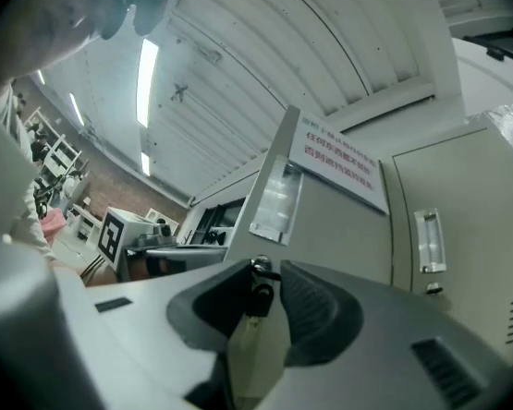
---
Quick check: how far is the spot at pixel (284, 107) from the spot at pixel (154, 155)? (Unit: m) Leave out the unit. 3.36
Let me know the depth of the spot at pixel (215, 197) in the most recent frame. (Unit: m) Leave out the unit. 3.21
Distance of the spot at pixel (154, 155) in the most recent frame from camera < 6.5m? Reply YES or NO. YES
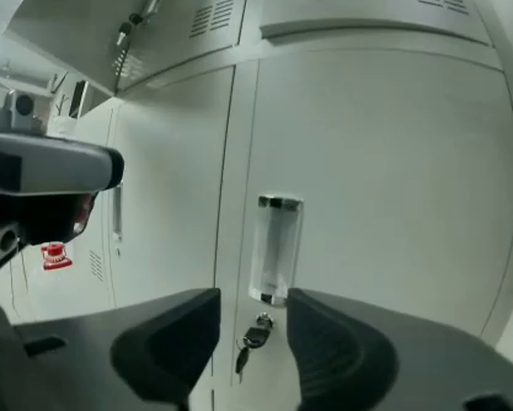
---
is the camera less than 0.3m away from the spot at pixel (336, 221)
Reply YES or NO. YES
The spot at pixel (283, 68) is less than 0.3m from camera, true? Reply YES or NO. YES
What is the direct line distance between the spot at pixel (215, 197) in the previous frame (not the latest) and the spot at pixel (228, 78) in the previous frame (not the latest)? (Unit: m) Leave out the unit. 2.51
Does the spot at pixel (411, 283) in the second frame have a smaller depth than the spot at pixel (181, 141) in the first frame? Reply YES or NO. YES
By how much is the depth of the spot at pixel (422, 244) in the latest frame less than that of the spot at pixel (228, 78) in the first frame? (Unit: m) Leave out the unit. 0.92
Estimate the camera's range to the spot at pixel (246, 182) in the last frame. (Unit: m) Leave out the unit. 0.18
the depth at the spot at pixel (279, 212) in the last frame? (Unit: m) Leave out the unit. 0.17
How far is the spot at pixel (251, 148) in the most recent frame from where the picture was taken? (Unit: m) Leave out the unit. 0.17
